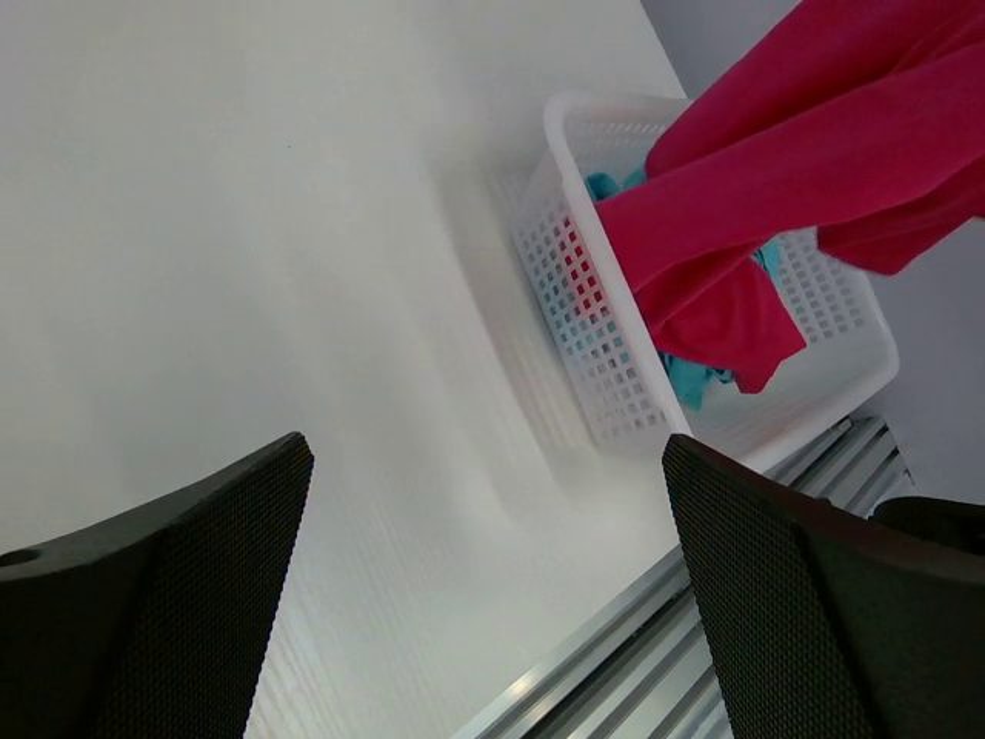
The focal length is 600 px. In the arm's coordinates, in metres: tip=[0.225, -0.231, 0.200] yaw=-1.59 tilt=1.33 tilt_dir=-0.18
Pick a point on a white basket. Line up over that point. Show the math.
White basket: at (596, 134)
Going straight down, the gripper lands at: (273, 542)
Error right in the picture ~ 0.150 m
Error up in the picture ~ 0.279 m
Picture right, in the arm's axes = (cos(yaw), sin(yaw)) = (cos(-1.59), sin(-1.59)) = (-0.019, -1.000)
Picture up, in the arm's axes = (-sin(yaw), cos(yaw)) = (1.000, -0.019)
Move = error right * picture right + error up * picture up = 0.150 * (-0.019, -1.000) + 0.279 * (1.000, -0.019) = (0.276, -0.155) m
New position = tip + move = (0.225, -0.231) + (0.276, -0.155) = (0.501, -0.386) m
Distance to move = sqrt(0.276**2 + (-0.155)**2) = 0.317 m
Lined up already (within 0.02 m)? 0.317 >= 0.02, so no
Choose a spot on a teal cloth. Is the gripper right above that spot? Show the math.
Teal cloth: at (688, 377)
Going straight down, the gripper lands at: (273, 542)
Error right in the picture ~ 0.275 m
Error up in the picture ~ 0.143 m
Picture right, in the arm's axes = (cos(yaw), sin(yaw)) = (cos(-1.59), sin(-1.59)) = (-0.019, -1.000)
Picture up, in the arm's axes = (-sin(yaw), cos(yaw)) = (1.000, -0.019)
Move = error right * picture right + error up * picture up = 0.275 * (-0.019, -1.000) + 0.143 * (1.000, -0.019) = (0.138, -0.278) m
New position = tip + move = (0.225, -0.231) + (0.138, -0.278) = (0.363, -0.509) m
Distance to move = sqrt(0.138**2 + (-0.278)**2) = 0.310 m
Lined up (within 0.02 m)? 0.310 >= 0.02, so no
